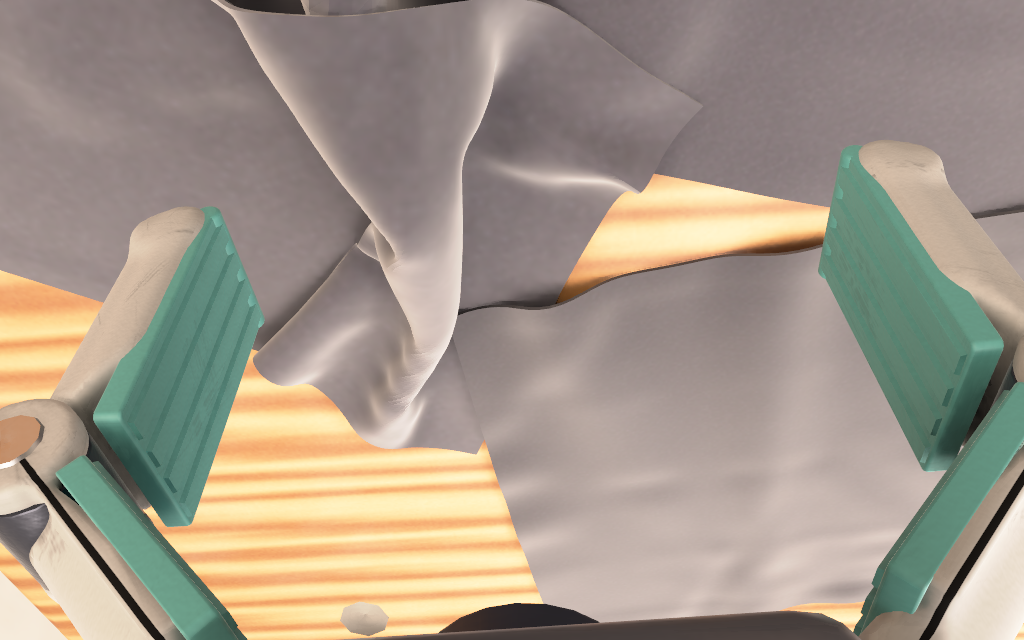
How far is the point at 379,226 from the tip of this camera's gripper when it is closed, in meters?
0.090

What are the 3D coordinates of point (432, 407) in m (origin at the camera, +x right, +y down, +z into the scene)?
(-0.033, 0.036, 0.341)

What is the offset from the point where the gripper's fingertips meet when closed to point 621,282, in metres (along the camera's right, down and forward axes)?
(0.036, 0.001, 0.159)

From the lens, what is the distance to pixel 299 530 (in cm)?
40.2

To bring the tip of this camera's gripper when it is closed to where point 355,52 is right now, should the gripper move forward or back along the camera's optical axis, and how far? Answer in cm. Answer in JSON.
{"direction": "forward", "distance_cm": 5.1}

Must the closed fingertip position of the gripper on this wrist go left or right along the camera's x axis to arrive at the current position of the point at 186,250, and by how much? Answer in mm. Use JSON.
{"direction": "left", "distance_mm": 51}

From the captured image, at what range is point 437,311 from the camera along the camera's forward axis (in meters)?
0.255

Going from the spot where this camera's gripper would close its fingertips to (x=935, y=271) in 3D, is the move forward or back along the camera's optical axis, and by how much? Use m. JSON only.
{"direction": "back", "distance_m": 0.034}

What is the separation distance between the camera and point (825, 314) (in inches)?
12.06

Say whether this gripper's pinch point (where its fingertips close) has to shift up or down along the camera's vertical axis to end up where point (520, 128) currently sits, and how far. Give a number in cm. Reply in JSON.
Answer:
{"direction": "up", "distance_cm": 4.4}

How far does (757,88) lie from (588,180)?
0.187 feet

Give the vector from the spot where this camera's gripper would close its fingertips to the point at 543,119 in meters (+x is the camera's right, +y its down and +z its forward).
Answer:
(0.006, -0.046, 0.110)

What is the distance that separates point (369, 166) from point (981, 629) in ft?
0.544

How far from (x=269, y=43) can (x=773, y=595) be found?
38.8 centimetres

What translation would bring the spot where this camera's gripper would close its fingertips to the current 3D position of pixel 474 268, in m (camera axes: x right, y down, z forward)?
(-0.016, -0.004, 0.156)

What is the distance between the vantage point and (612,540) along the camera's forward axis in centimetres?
41.1

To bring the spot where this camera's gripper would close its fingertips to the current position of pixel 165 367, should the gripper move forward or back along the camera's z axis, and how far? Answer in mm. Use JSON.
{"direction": "back", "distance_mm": 28}

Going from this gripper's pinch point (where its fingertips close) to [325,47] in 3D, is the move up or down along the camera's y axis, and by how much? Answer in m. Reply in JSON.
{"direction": "up", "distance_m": 0.047}

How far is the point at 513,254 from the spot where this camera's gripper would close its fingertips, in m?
0.152

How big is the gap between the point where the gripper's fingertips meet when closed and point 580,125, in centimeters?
12.3
